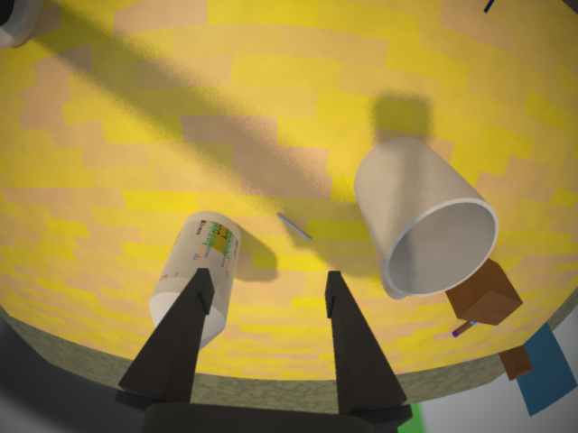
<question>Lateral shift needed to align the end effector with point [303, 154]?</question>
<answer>Right 2.3 cm.</answer>
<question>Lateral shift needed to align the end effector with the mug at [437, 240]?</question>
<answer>Right 13.9 cm.</answer>
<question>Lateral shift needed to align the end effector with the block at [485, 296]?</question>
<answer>Right 21.5 cm.</answer>
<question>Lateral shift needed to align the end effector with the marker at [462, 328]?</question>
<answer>Right 32.5 cm.</answer>
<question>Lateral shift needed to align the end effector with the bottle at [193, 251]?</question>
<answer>Left 6.5 cm.</answer>
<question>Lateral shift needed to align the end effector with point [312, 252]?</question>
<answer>Right 3.5 cm.</answer>
